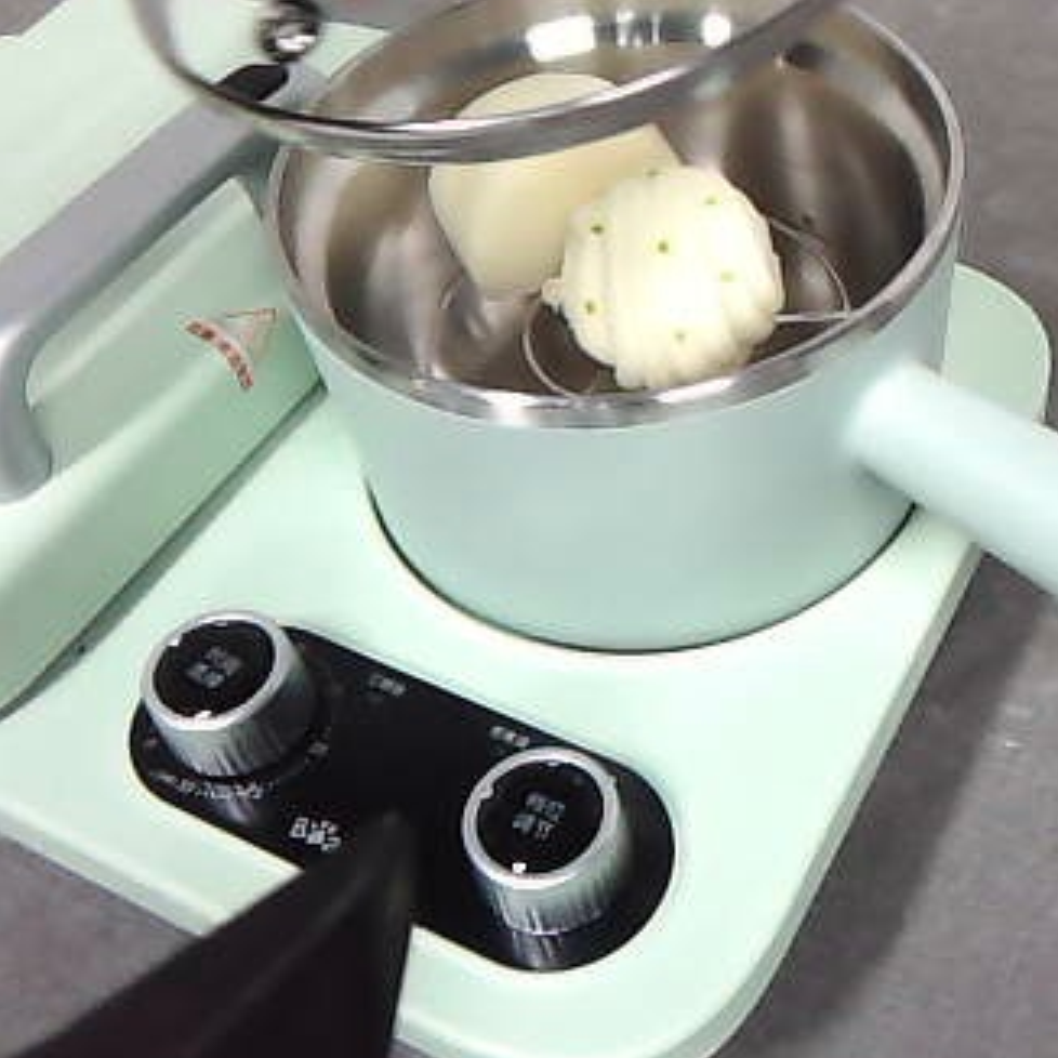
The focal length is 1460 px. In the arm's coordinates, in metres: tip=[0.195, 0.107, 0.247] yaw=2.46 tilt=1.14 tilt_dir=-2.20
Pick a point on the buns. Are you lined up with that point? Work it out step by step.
Buns: at (598, 245)
Where the gripper would land if it went straight down: below the picture
Error right in the picture ≈ -0.047 m
Error up in the picture ≈ 0.220 m
Picture right, in the arm's axes = (cos(yaw), sin(yaw)) = (cos(2.46), sin(2.46)) = (-0.777, 0.630)
Picture up, in the arm's axes = (-sin(yaw), cos(yaw)) = (-0.630, -0.777)
Move = error right × picture right + error up × picture up = -0.047 × (-0.777, 0.630) + 0.220 × (-0.630, -0.777) = (-0.102, -0.201) m
Target = tip + move = (0.195, 0.107) + (-0.102, -0.201) = (0.093, -0.094) m
Length of the move = √((-0.102)² + (-0.201)²) = 0.225 m
Lined up (within 0.02 m)? 0.225 ≥ 0.02, so no
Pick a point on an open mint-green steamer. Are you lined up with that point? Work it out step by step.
Open mint-green steamer: at (657, 498)
Where the gripper would land if it went straight down: below the picture
Error right in the picture ≈ -0.031 m
Error up in the picture ≈ 0.150 m
Picture right, in the arm's axes = (cos(yaw), sin(yaw)) = (cos(2.46), sin(2.46)) = (-0.777, 0.630)
Picture up, in the arm's axes = (-sin(yaw), cos(yaw)) = (-0.630, -0.777)
Move = error right × picture right + error up × picture up = -0.031 × (-0.777, 0.630) + 0.150 × (-0.630, -0.777) = (-0.070, -0.136) m
Target = tip + move = (0.195, 0.107) + (-0.070, -0.136) = (0.125, -0.029) m
Length of the move = √((-0.070)² + (-0.136)²) = 0.153 m
Lined up (within 0.02 m)? 0.153 ≥ 0.02, so no
